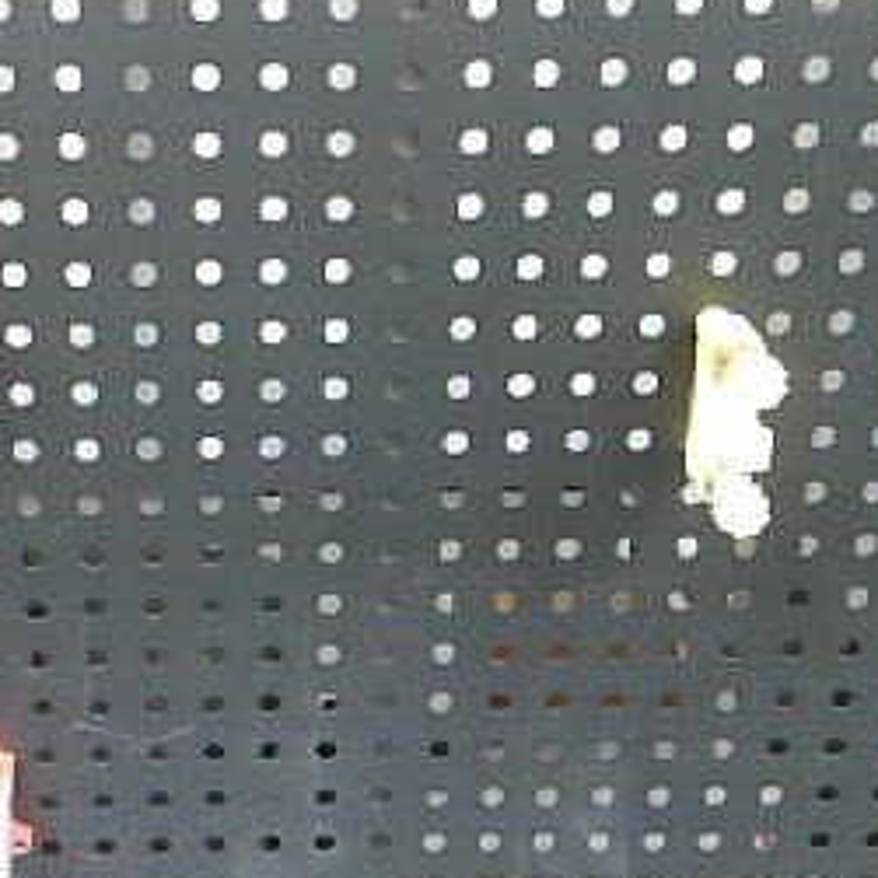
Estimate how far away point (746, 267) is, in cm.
42.4
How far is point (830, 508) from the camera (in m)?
0.455
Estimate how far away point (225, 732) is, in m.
0.481
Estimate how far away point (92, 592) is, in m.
0.460
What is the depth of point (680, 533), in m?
0.455
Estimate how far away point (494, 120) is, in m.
0.405
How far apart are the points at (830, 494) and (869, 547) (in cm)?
1.9
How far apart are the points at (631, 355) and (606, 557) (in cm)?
5.7
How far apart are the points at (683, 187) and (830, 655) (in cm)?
14.3
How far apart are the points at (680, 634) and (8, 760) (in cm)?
18.8
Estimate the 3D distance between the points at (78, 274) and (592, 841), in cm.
22.1
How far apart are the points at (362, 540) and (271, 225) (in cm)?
8.9
